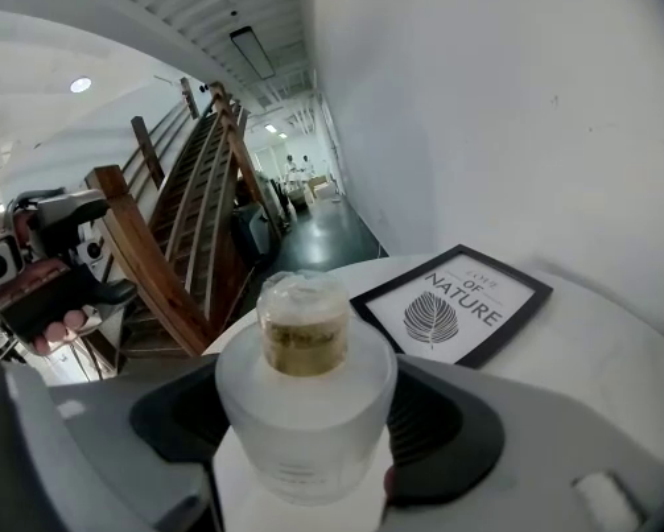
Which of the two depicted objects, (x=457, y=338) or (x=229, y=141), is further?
(x=229, y=141)

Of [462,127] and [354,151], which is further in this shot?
[354,151]

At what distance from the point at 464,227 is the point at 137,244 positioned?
1205 millimetres

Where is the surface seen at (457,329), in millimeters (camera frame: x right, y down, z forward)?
(127, 64, 185)

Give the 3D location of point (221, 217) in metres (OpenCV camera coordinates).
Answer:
(-1.031, -0.454, 1.657)

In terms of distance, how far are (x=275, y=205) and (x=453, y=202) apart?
2954 mm

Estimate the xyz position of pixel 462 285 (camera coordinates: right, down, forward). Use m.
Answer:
(0.164, 0.026, 0.231)

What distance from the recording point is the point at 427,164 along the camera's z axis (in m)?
0.615

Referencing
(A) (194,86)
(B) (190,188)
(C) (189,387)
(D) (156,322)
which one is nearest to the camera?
(C) (189,387)

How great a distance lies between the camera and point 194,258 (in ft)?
3.551

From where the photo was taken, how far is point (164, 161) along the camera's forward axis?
2323mm

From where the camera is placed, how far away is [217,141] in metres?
1.759

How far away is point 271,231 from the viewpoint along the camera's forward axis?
2535 millimetres

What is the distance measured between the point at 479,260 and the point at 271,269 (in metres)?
2.163

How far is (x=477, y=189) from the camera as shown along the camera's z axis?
423 mm

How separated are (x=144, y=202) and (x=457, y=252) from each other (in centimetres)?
325.6

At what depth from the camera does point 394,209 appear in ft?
3.791

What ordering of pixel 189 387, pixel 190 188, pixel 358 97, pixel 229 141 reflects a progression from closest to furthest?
pixel 189 387 → pixel 358 97 → pixel 190 188 → pixel 229 141

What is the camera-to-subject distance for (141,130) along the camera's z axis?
180.2 cm

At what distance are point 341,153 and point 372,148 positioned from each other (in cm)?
157.2

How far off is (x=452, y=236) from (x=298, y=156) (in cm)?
495.5

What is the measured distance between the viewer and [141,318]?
1.399m

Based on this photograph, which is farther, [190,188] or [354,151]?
[354,151]
